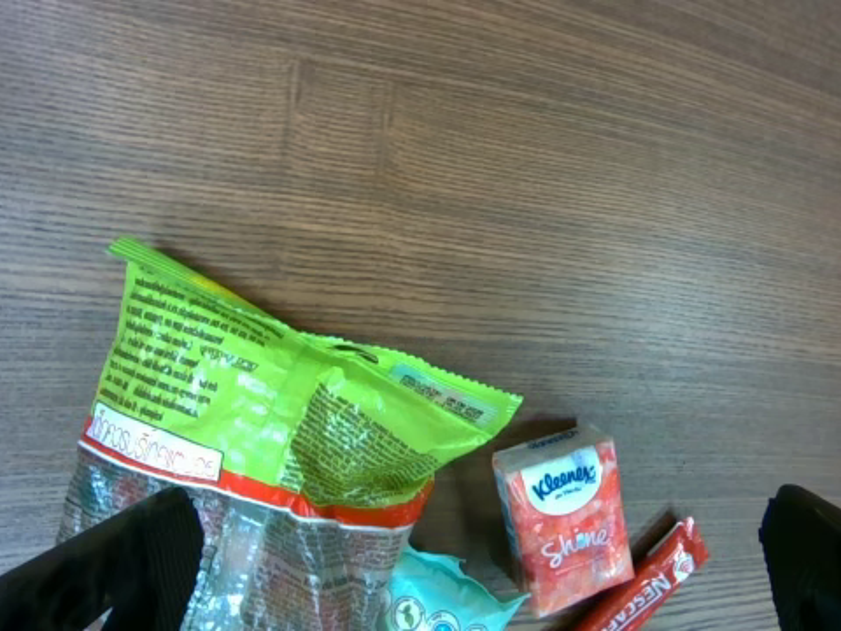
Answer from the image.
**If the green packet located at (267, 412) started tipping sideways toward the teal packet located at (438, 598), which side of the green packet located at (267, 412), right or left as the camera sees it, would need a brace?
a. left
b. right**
b

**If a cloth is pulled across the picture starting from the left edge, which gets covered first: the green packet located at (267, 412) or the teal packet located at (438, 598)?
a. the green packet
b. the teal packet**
a

